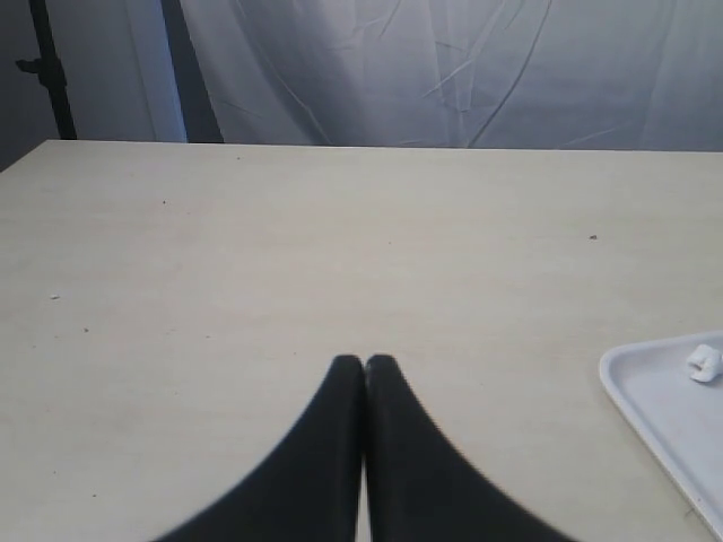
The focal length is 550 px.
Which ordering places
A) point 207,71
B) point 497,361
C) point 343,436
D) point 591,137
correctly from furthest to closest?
1. point 207,71
2. point 591,137
3. point 497,361
4. point 343,436

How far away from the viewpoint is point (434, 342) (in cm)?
39.1

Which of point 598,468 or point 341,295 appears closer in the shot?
point 598,468

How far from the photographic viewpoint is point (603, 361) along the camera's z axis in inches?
14.30

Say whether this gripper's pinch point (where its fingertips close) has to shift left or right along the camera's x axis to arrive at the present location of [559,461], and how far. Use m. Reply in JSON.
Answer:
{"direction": "right", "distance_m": 0.109}

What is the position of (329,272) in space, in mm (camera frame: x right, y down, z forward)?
(-26, 22, 463)

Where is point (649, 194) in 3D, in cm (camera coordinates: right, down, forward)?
(29.7, -5.3, 57.7)

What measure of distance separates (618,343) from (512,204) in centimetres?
20.5

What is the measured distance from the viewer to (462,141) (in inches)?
32.97

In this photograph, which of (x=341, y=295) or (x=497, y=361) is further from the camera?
(x=341, y=295)

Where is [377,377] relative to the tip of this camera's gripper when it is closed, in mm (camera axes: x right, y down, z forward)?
(2, -8, -17)

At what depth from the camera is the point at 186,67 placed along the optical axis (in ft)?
3.111

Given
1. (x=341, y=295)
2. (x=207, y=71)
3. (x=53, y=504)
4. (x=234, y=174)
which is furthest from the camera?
(x=207, y=71)

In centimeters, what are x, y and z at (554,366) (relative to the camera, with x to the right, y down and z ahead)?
(12.9, 8.0, 37.2)

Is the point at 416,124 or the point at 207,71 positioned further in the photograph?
the point at 207,71

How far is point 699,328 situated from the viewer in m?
0.404

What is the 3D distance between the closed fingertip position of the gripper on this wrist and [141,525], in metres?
0.224

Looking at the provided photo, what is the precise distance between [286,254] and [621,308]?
10.73 inches

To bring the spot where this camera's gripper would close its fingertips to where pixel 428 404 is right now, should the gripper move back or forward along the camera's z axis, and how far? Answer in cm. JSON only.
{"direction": "forward", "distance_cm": 22.6}

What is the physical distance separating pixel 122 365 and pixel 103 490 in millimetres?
94

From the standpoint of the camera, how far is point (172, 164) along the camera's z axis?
647 mm

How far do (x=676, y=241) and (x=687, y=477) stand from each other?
10.28 inches

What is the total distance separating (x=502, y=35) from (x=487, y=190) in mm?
276

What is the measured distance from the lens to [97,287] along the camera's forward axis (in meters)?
0.448

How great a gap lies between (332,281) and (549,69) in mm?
494

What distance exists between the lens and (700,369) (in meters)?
0.353

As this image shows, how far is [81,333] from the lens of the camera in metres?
0.402
